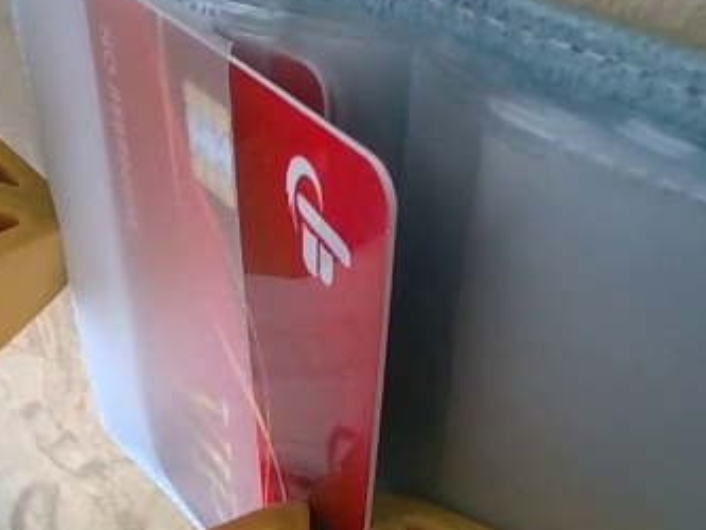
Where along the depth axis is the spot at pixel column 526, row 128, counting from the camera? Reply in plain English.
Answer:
Looking through the camera, the spot at pixel column 526, row 128 is about 62 mm away.
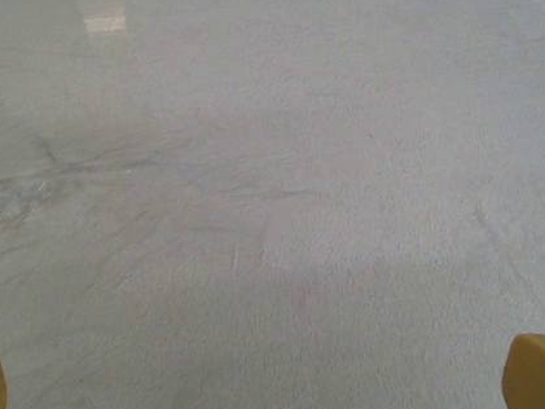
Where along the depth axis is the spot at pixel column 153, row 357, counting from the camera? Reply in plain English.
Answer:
Looking through the camera, the spot at pixel column 153, row 357 is about 160 mm away.
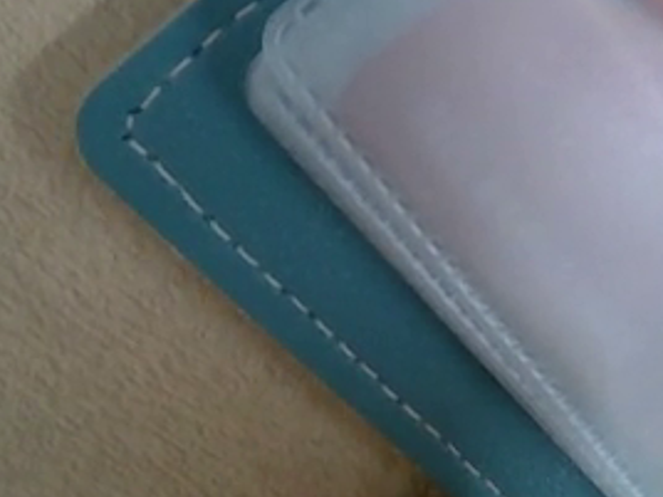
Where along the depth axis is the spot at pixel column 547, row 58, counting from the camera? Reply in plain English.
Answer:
Looking through the camera, the spot at pixel column 547, row 58 is about 69 mm away.
